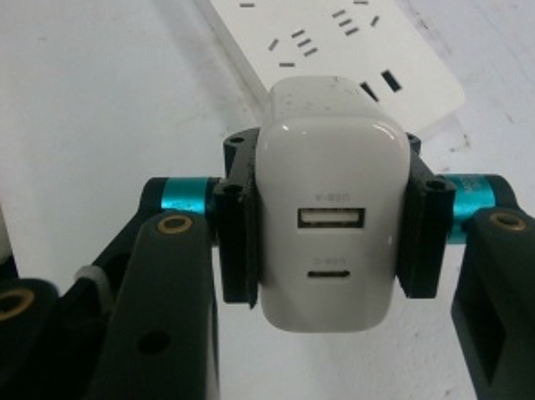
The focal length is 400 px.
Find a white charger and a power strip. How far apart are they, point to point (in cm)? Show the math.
White charger: at (332, 145), depth ≈ 8.2 cm
Power strip: at (307, 20), depth ≈ 20.6 cm
Gap in the image plane ≈ 7.7 cm
Depth gap = 20.6 - 8.2 = 12.4 cm
Distance = √(gap in the image plane² + depth gap²) = √(7.7² + 12.4²) = 14.6 cm
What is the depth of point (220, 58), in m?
0.232
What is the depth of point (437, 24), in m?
0.243
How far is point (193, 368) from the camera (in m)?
0.046
